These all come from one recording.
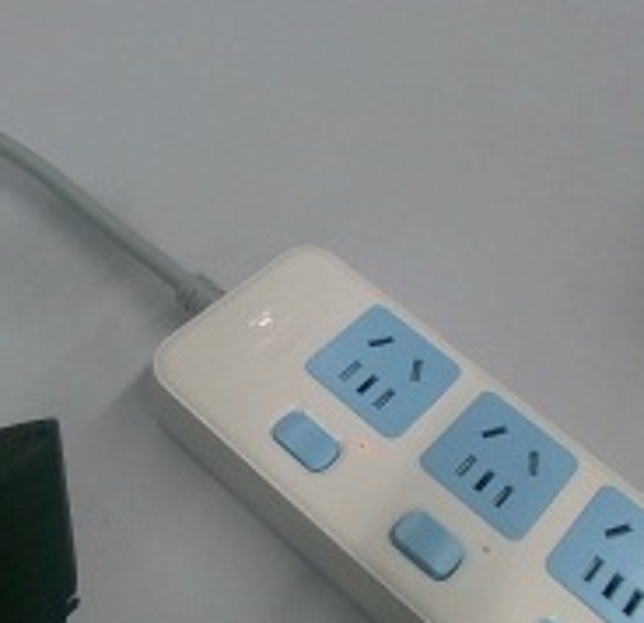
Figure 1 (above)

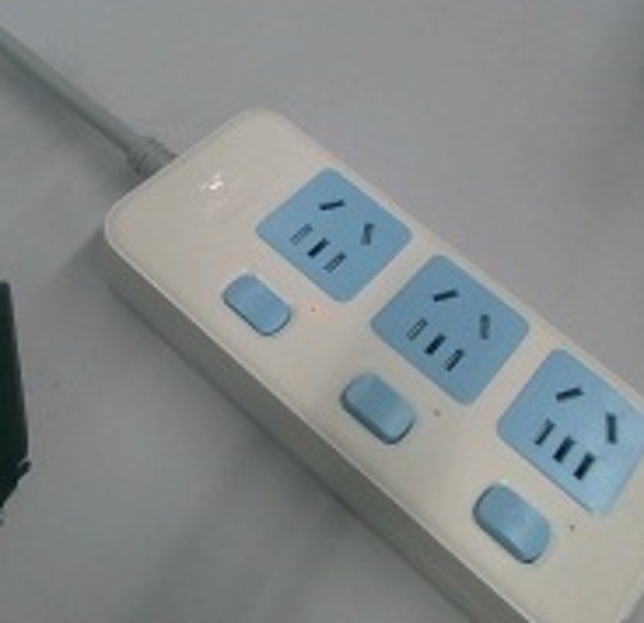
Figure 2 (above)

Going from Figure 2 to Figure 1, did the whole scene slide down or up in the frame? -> down
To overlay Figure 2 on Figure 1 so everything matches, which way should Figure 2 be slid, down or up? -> down
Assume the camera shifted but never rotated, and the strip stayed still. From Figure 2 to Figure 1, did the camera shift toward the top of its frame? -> yes
